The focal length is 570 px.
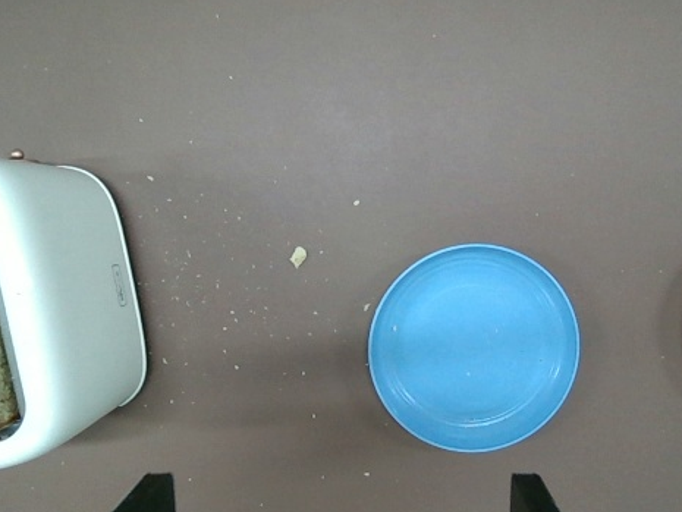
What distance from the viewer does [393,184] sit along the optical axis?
540mm

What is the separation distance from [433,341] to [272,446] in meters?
0.191

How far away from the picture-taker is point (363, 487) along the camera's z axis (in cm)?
56.1

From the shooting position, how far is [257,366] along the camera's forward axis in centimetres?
55.9

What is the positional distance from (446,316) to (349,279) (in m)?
0.100

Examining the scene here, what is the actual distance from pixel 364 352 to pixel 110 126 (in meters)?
0.322

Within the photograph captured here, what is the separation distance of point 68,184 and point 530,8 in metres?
0.437

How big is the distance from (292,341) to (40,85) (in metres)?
0.336

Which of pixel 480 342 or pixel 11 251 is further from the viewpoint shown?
pixel 480 342

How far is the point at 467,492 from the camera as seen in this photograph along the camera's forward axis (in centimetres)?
55.6

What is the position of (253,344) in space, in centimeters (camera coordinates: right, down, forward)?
(-8.5, 8.6, 55.8)

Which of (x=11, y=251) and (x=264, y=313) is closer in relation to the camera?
(x=11, y=251)

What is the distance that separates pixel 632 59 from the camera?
51.9 centimetres

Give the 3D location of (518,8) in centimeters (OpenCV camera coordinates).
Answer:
(16.6, -23.1, 52.2)

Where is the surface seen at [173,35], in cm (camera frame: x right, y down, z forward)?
(-15.4, -20.4, 54.2)

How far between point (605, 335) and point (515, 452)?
0.480 feet

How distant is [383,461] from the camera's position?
0.559 m

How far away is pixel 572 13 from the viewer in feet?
1.704

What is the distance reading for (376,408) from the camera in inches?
21.87

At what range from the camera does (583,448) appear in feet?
1.793
